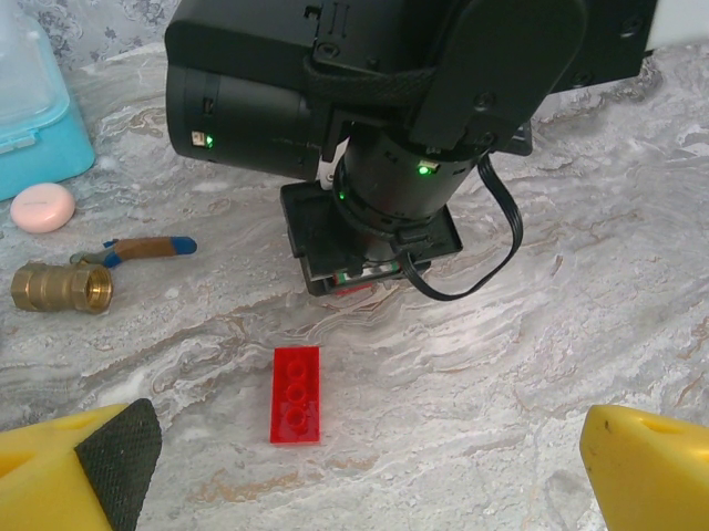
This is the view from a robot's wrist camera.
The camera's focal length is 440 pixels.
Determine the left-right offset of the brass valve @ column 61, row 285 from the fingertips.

Measured left/right from the fingertips, the brass valve @ column 61, row 285 sits 22.4 centimeters left.

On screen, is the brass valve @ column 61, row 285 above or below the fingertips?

In the picture, the brass valve @ column 61, row 285 is above the fingertips.

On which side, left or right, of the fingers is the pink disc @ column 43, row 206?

Relative to my fingers, the pink disc @ column 43, row 206 is on my left.

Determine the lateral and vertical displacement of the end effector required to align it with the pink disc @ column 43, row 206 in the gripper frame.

In the gripper's frame, pointing the fingers straight at the pink disc @ column 43, row 206 calls for a shift of 27.7 centimeters left and 4.1 centimeters down.

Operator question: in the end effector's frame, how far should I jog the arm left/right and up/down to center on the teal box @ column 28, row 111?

The alignment correction needed for the teal box @ column 28, row 111 in the tool frame is 27.5 centimeters left and 3.5 centimeters up.

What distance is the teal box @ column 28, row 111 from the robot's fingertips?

The teal box @ column 28, row 111 sits 40.7 centimeters from the gripper's fingertips.

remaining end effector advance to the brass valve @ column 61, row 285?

Looking down the gripper's axis, the fingertips are behind the brass valve @ column 61, row 285 by 20.9 centimeters.

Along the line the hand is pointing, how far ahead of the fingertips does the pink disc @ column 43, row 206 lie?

The approach-axis offset between the TCP and the pink disc @ column 43, row 206 is 28.5 centimeters.

